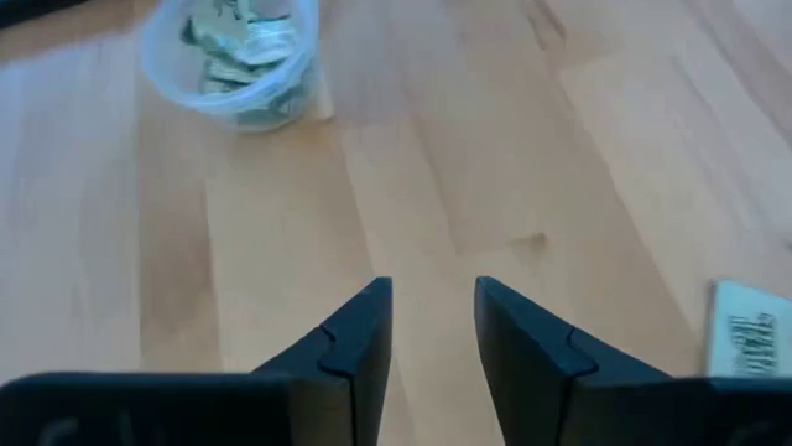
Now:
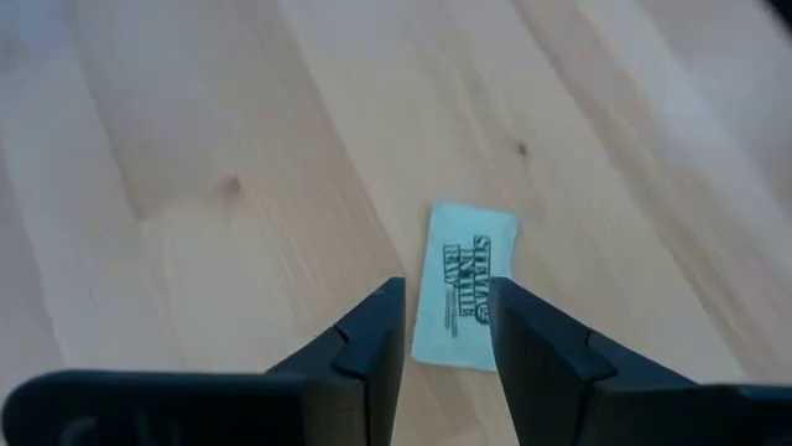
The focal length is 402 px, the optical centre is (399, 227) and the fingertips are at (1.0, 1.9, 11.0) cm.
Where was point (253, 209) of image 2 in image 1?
[556, 261]
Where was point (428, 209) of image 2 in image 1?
[712, 285]
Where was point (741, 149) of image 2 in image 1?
out of view
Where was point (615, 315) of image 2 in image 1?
out of view
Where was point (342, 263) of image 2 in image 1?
[632, 316]
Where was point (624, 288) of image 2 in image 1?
out of view
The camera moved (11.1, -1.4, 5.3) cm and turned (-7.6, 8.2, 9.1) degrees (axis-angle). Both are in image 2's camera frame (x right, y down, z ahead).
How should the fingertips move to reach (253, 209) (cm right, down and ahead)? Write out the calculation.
Same point in image 1: (556, 261)
Lens distortion: small
Without the rotation = (556, 261) rotated by (7.6, -8.2, -9.1) degrees = (492, 188)
Parallax in x = 492 - 253 = 239 px
Pixels from centre = 492 - 399 = 93 px
Depth = (focal length * move right - pixels from centre * move ahead) / parallax = (402 * 11.1 - 93 * 5.3) / 239 = (4462.2 - 492.9) / 239 = 3969.3 / 239 = 16.6 cm
Right of the camera = (x - centre x) * depth / focal length = (253 - 399) * 16.6 / 402 = -6.0 cm
Down from the camera = (y - centre y) * depth / focal length = (209 - 227) * 16.6 / 402 = -0.7 cm
Offset = (right, down, depth) - fingertips = (-6.0, -0.7, 16.6) - (1.0, 1.9, 11.0) = (-7.0, -2.6, 5.6) cm
If I closed now, would that point be between the fingertips? no
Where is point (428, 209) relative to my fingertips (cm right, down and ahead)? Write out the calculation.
Same point in image 1: (712, 285)
Lens distortion: small
Without the rotation = (712, 285) rotated by (7.6, -8.2, -9.1) degrees = (629, 187)
Parallax in x = 629 - 428 = 201 px
Pixels from centre = 629 - 399 = 230 px
Depth = (focal length * move right - pixels from centre * move ahead) / parallax = (402 * 11.1 - 230 * 5.3) / 201 = (4462.2 - 1219) / 201 = 3243.2 / 201 = 16.1 cm
Right of the camera = (x - centre x) * depth / focal length = (428 - 399) * 16.1 / 402 = 1.2 cm
Down from the camera = (y - centre y) * depth / focal length = (209 - 227) * 16.1 / 402 = -0.7 cm
Offset = (right, down, depth) - fingertips = (1.2, -0.7, 16.1) - (1.0, 1.9, 11.0) = (0.2, -2.6, 5.1) cm
If I closed now, would that point be between the fingertips? no
